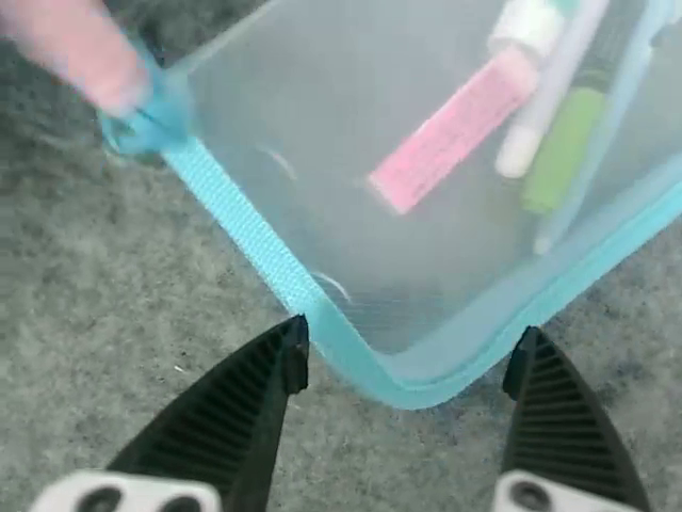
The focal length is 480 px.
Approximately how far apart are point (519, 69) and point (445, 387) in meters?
0.11

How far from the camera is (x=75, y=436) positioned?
0.503 ft

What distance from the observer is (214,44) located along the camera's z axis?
147 mm

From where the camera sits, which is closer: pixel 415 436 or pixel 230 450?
pixel 230 450

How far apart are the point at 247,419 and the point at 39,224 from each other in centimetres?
9.8

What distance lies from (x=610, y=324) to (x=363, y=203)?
0.10 metres

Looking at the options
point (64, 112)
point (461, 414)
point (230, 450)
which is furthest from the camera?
point (461, 414)

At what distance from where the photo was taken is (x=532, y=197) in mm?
164

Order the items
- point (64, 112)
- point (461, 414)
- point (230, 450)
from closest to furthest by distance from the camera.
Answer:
point (230, 450)
point (64, 112)
point (461, 414)

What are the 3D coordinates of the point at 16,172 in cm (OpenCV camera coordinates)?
(-9.9, -2.5, 14.3)

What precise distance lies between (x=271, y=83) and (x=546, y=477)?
0.420ft

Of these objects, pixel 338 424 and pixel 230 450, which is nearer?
pixel 230 450

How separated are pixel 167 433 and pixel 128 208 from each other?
8.4cm

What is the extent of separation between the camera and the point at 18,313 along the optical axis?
0.15 m

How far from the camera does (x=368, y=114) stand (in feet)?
0.51

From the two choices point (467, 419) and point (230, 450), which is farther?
point (467, 419)

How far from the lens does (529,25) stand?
158 mm

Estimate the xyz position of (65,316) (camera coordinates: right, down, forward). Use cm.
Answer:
(-8.8, 1.8, 14.9)

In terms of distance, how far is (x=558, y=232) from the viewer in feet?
0.54

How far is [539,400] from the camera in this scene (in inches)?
3.87

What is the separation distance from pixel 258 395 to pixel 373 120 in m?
0.09

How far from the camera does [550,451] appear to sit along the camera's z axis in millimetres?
85

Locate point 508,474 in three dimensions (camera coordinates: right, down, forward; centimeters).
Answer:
(2.5, 3.4, 7.6)
